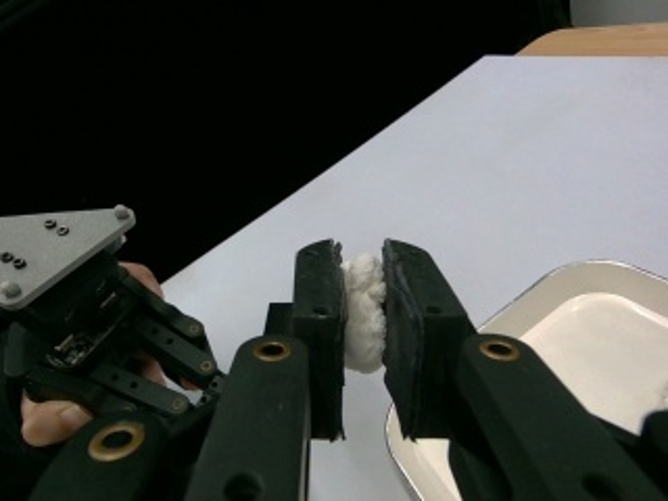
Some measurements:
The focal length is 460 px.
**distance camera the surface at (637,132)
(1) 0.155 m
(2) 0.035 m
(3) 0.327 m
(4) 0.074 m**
(3) 0.327 m

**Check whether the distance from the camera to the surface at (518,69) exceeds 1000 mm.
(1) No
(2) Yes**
(1) No

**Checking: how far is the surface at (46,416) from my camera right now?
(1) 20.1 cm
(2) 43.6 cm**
(1) 20.1 cm

